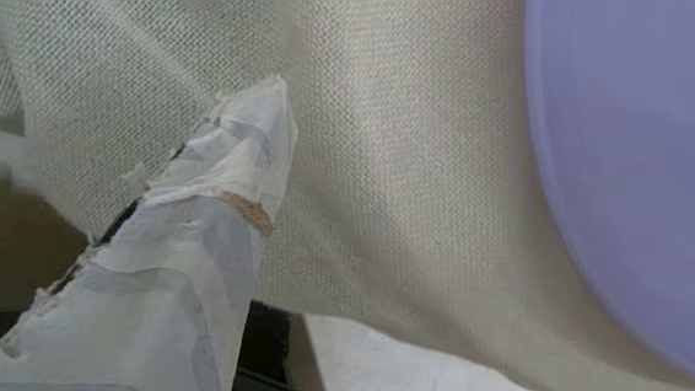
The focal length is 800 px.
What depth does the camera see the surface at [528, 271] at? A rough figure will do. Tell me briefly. Close to 16 cm.
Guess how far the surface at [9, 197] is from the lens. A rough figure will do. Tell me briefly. Roughly 64 cm from the viewpoint.
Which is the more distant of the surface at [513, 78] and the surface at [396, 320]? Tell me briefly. It would be the surface at [396, 320].
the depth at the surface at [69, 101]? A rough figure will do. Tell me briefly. The depth is 15 cm.
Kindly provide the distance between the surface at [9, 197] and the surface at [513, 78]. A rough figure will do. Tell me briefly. ~57 cm
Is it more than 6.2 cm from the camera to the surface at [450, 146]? Yes
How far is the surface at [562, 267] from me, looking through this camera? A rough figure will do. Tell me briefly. That's 16 cm.
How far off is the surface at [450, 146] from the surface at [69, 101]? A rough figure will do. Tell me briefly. My estimate is 7 cm.
